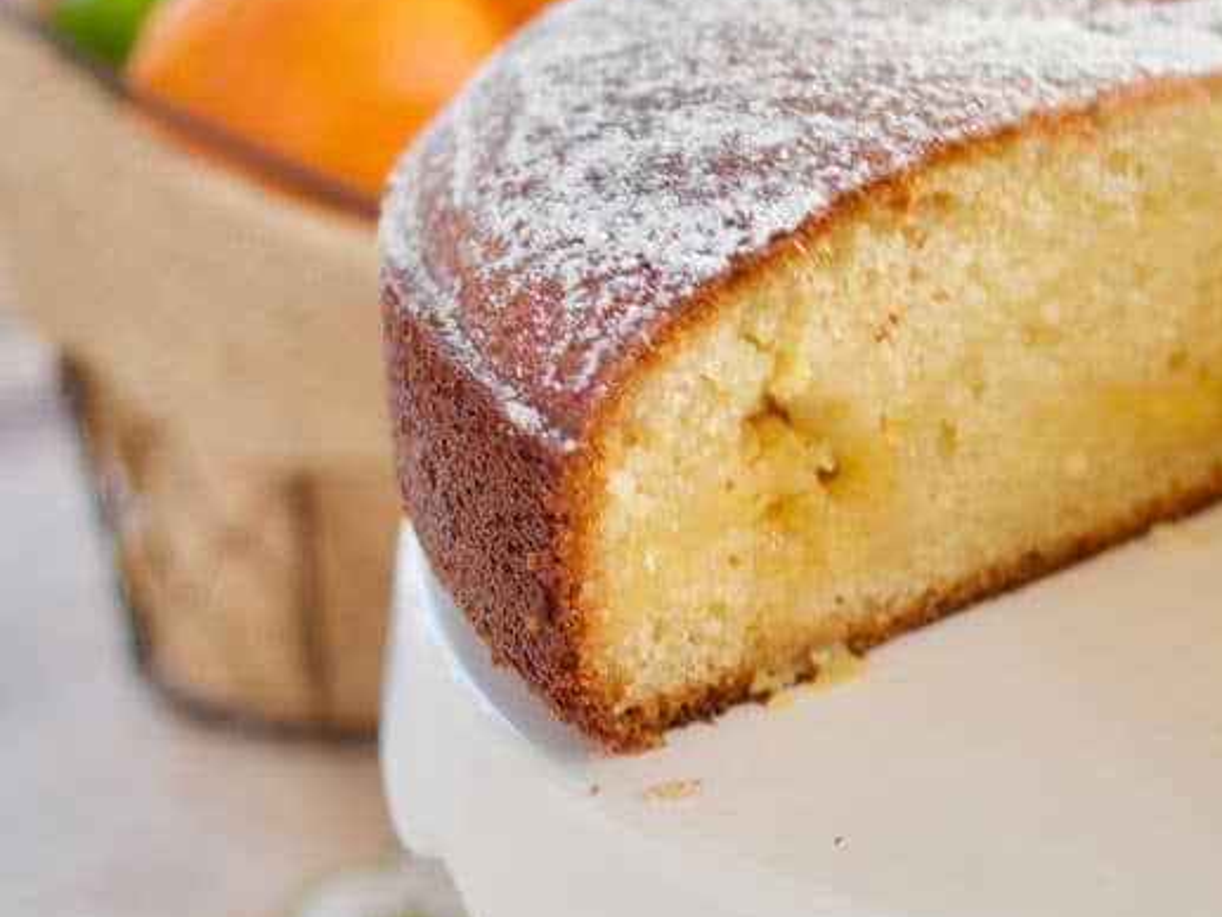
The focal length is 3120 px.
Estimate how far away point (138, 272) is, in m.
0.682
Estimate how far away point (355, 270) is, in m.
0.653
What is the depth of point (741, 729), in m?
0.498
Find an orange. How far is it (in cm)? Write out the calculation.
Position in the image: (317, 46)
Edge pixels: (138, 46), (497, 41)
Size in the image = sqrt((497 - 138)^2 + (46 - 41)^2) = 359 px
Real size ≈ 7.5 cm
Depth = focal length * real size / size in the image = 3120 * 7.5 / 359 = 65.2 cm
